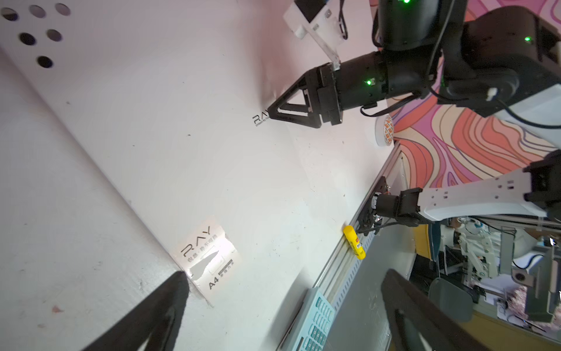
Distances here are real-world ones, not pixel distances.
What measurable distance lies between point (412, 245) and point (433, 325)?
104.4cm

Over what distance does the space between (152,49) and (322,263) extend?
44.4cm

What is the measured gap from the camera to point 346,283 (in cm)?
50.2

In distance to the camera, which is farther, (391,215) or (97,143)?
(391,215)

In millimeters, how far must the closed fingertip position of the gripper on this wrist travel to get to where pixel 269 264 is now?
252

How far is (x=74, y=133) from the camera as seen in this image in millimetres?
170

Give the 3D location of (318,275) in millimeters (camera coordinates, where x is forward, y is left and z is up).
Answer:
(423, -78, -207)

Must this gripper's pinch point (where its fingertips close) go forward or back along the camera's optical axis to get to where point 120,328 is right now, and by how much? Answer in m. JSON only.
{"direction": "back", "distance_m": 0.032}

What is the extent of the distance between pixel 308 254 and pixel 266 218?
0.468 ft

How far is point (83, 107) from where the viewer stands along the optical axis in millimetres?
173

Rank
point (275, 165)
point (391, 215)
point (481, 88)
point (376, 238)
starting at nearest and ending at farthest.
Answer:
point (481, 88) → point (275, 165) → point (391, 215) → point (376, 238)

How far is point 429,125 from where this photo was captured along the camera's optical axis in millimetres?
670

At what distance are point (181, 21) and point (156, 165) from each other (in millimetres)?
157

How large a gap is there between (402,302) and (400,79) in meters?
0.23

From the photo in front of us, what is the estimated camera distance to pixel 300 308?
0.39 metres

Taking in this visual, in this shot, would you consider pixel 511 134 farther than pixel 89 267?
Yes

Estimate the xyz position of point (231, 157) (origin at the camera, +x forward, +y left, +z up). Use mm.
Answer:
(273, 70, 20)

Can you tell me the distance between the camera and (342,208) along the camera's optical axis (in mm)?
484

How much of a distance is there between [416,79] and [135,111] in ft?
1.00

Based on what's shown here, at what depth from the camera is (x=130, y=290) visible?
0.20 metres

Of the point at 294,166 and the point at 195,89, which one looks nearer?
the point at 195,89

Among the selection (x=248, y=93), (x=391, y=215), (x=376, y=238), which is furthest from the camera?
(x=376, y=238)

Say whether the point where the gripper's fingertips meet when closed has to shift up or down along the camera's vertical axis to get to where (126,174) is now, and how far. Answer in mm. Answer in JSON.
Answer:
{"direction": "up", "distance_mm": 49}

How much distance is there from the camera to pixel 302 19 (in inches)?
9.19

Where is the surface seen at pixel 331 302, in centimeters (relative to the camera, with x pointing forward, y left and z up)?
(45.5, -11.5, -28.0)

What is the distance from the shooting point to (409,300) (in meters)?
0.08

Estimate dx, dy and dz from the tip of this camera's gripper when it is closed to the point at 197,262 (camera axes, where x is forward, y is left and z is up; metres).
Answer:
(0.152, 0.105, -0.055)
